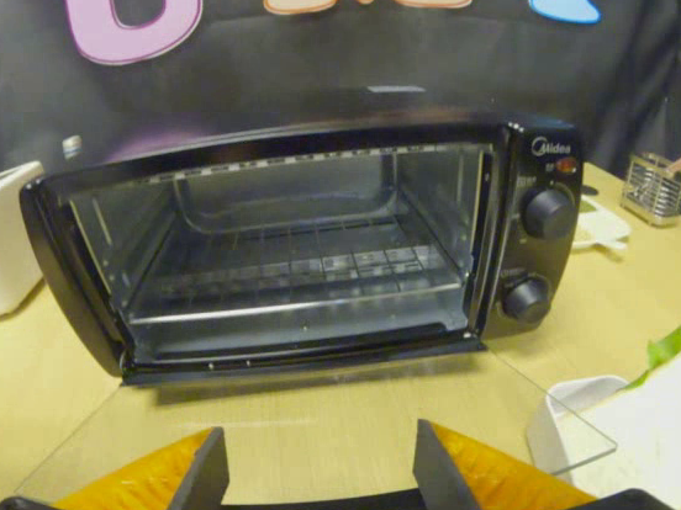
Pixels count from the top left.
**Question:** How far is the spot at pixel column 26, row 224 located from the white dish @ column 560, row 408? Not visible? Then just say skip.
**Answer:** Looks like 33.9 cm.

**Question:** depth of the spot at pixel column 180, row 9
**Answer:** 50.7 cm or so.

**Question:** Out of the spot at pixel column 188, row 506 and the spot at pixel column 367, row 211, which one is the farther away?
**Answer:** The spot at pixel column 367, row 211 is more distant.

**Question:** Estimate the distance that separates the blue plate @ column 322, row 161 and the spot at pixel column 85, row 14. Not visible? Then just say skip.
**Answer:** skip

